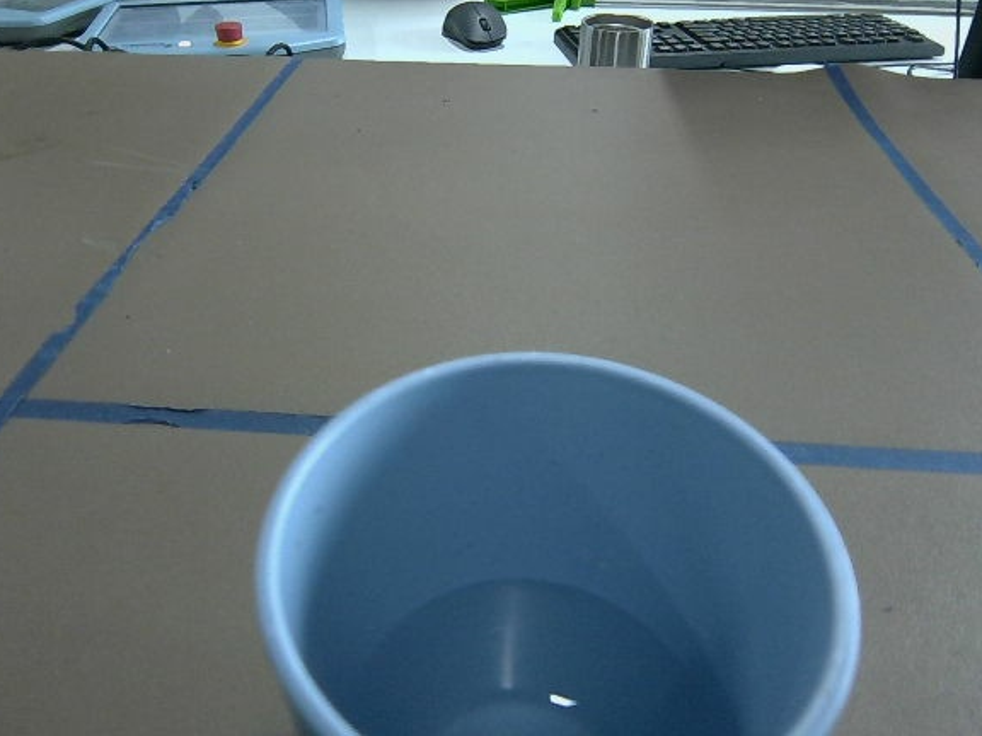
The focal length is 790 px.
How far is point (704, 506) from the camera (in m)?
0.132
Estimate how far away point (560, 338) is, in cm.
32.2
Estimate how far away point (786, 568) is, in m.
0.116
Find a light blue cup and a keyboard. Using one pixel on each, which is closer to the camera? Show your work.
Light blue cup: pixel (563, 566), depth ≈ 15.8 cm
Keyboard: pixel (740, 33), depth ≈ 94.9 cm
Comparison: 15.8 < 94.9
Closer: light blue cup
